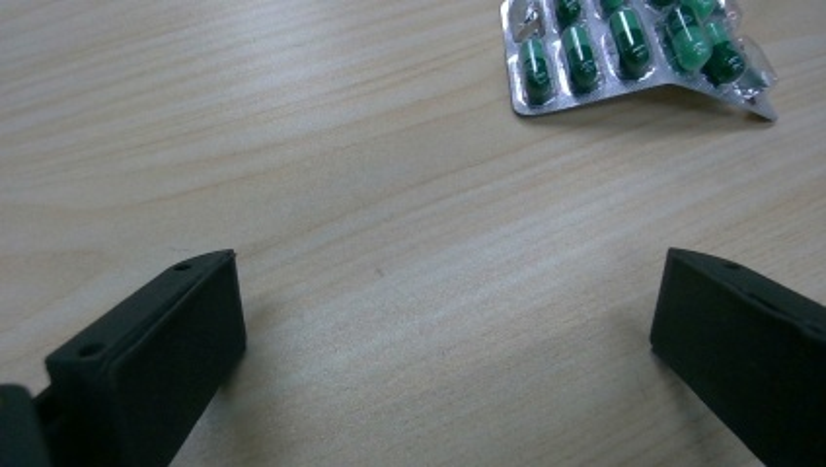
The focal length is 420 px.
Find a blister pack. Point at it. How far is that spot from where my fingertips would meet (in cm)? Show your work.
Where the fingertips would meet: at (449, 261), depth ~ 11.4 cm
Blister pack: at (595, 51), depth ~ 12.2 cm
Forward = object depth - fingertip depth = 12.2 - 11.4 = 0.8 cm
Right of the fingertips ~ 4.3 cm
Down from the fingertips ~ -6.0 cm
Straight-line distance = sqrt(forward**2 + right**2 + down**2) = sqrt(0.8**2 + 4.3**2 + (-6.0)**2) = 7.4 cm
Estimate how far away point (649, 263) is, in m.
0.107
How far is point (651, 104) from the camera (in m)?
0.131
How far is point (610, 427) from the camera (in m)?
0.090
